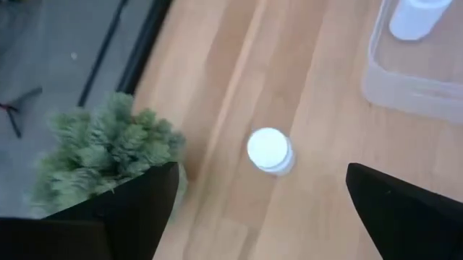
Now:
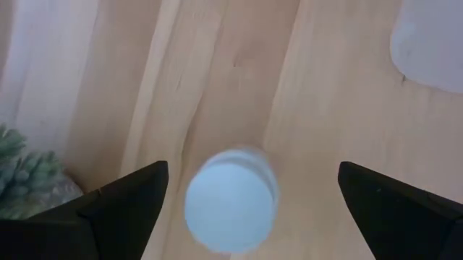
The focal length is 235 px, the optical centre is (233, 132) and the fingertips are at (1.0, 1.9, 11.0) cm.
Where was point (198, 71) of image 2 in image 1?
[253, 100]
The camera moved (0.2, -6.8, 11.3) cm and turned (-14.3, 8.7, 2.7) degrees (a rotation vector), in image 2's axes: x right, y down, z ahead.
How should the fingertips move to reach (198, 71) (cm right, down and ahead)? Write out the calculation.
Match in image 1: (253, 100)
Lens distortion: small
Corrected for the turn = (253, 100) rotated by (14.3, -8.7, -2.7) degrees = (214, 37)
Shift in y = 37 - 71 = -34 px
Pixels from centre = 37 - 132 = -95 px
Depth = (focal length · move down - pixels from centre · move ahead) / shift = (235 · (-6.8) - (-95) · 11.3) / (-34) = (-1598 - (-1073.5)) / (-34) = -524.5 / (-34) = 15.4 cm
Right of the camera = (x - centre x) · depth / focal length = (198 - 233) · 15.4 / 235 = -2.3 cm
Down from the camera = (y - centre y) · depth / focal length = (71 - 132) · 15.4 / 235 = -4.0 cm
Offset = (right, down, depth) - fingertips = (-2.3, -4.0, 15.4) - (1.0, 1.9, 11.0) = (-3.3, -5.9, 4.4) cm
Between the fingers? no
